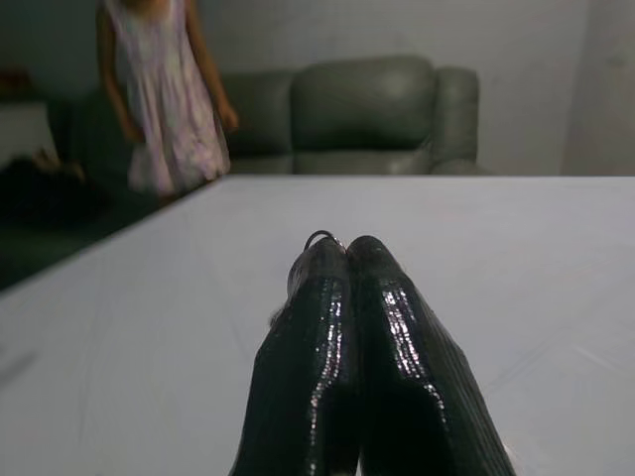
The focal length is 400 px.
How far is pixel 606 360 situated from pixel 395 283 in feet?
0.940

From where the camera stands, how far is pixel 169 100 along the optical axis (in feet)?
3.634

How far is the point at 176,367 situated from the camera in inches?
11.80

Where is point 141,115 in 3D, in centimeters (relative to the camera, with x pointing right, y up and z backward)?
(-47.8, 32.1, -111.7)

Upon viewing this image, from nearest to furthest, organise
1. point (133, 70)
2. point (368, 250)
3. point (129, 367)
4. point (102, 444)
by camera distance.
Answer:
point (368, 250) → point (102, 444) → point (129, 367) → point (133, 70)

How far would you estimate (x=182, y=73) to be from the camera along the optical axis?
111.0 centimetres

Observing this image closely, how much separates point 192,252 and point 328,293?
1.503ft

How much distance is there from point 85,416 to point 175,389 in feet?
0.182

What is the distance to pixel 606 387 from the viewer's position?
0.836 ft

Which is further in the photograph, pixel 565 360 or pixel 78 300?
pixel 78 300

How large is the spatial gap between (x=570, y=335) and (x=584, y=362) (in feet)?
0.103

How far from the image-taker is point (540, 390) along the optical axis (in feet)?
0.839

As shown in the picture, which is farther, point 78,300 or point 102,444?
point 78,300

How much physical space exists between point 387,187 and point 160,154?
675mm

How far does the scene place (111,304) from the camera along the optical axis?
0.395 m

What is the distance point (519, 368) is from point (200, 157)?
104.5 cm

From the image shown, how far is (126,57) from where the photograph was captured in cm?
106.1

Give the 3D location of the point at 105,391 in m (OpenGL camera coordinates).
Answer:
(-0.146, -0.111, -0.282)

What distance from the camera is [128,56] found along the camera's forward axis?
1055mm

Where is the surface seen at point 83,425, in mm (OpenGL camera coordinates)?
(-145, -121, -254)

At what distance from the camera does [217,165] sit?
3.924 feet

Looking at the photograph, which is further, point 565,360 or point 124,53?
point 124,53

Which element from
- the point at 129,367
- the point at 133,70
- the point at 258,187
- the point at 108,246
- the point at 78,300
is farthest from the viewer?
the point at 133,70
